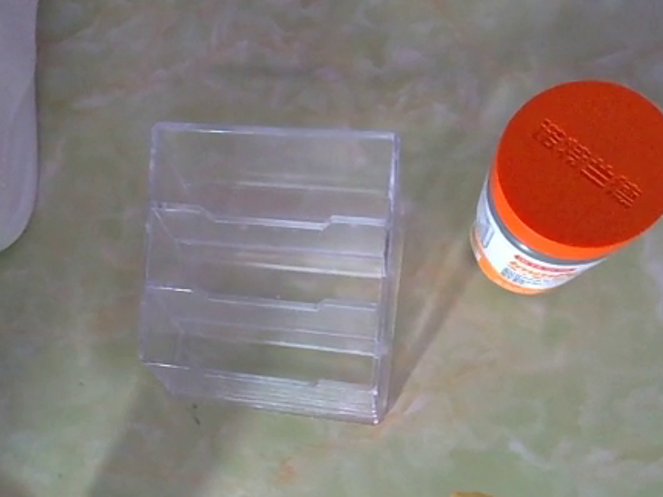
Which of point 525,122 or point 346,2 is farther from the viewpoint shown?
point 346,2

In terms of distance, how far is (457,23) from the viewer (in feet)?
1.011

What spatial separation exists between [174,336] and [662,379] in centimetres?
22.8

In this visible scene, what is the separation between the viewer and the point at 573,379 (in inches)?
10.55

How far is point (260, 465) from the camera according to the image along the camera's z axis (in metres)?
0.280

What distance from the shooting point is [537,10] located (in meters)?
0.303

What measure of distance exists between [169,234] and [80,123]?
85 millimetres

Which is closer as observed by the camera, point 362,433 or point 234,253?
point 362,433

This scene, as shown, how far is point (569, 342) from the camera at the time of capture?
0.890ft

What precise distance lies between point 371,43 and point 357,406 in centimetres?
18.2

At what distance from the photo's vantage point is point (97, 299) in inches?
12.16

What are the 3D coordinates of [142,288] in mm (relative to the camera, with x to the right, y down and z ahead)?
(-98, 21, 306)

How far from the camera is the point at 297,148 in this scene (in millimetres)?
307

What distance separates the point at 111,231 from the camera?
0.315 m

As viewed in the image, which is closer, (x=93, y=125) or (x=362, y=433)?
(x=362, y=433)

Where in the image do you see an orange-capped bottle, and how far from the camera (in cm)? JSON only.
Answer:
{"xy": [582, 183], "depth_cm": 17.7}

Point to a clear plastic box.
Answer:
[273, 291]

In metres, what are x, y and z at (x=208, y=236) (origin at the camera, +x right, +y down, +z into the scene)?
(-0.063, -0.006, 0.306)

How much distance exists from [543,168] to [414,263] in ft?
0.378
